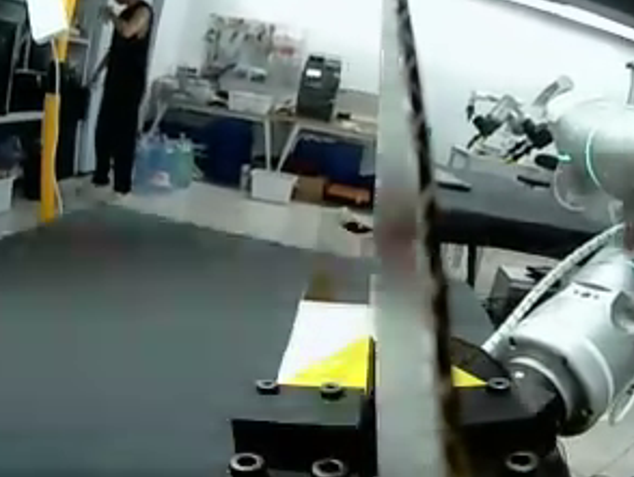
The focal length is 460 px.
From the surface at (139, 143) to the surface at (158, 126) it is 0.94 meters.
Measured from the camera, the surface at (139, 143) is 3.59 meters away.
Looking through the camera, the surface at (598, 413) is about 0.25 meters away.
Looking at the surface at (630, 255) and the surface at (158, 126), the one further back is the surface at (158, 126).
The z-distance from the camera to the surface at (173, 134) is 4.44 meters.
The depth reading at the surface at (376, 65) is 4.56 meters.
